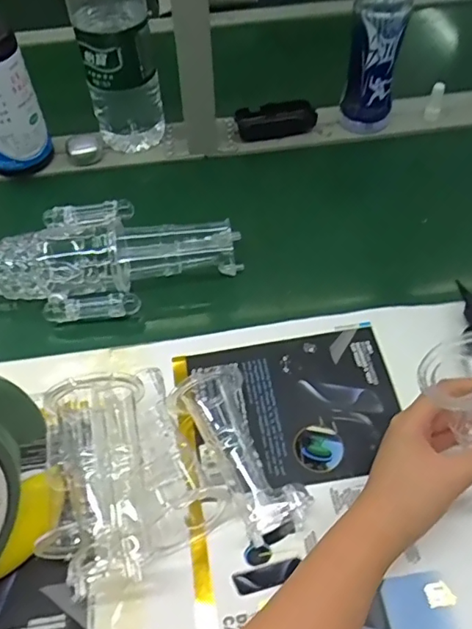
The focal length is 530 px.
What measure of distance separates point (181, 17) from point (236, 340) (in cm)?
37.4

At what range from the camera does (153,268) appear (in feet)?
1.896

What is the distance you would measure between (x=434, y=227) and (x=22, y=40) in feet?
2.936

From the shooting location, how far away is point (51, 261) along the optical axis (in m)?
0.552

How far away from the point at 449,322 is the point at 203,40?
0.419 m

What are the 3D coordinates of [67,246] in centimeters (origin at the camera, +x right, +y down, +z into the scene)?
(-17.8, -7.2, 56.0)

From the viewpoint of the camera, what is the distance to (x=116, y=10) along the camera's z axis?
64.1 centimetres

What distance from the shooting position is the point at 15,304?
1.882 ft

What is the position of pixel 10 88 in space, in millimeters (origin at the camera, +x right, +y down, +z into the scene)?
(-264, -264, 621)

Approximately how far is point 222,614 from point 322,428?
167mm

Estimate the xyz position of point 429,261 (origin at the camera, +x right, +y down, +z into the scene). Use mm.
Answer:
(470, -128, 1294)

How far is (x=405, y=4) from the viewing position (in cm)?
64.6

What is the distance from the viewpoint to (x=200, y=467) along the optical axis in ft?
1.414

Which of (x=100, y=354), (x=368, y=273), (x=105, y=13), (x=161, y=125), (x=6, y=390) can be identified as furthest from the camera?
(x=368, y=273)

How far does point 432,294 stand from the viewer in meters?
1.408

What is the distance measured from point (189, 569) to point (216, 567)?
0.067 feet

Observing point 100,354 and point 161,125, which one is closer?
point 100,354

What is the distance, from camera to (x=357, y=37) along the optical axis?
0.676 m

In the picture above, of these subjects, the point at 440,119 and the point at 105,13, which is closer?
the point at 105,13

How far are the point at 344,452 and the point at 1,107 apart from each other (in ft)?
1.794

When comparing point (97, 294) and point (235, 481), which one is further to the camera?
point (97, 294)

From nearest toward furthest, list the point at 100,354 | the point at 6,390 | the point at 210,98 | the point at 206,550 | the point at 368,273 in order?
1. the point at 6,390
2. the point at 206,550
3. the point at 100,354
4. the point at 210,98
5. the point at 368,273

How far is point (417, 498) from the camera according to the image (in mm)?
344
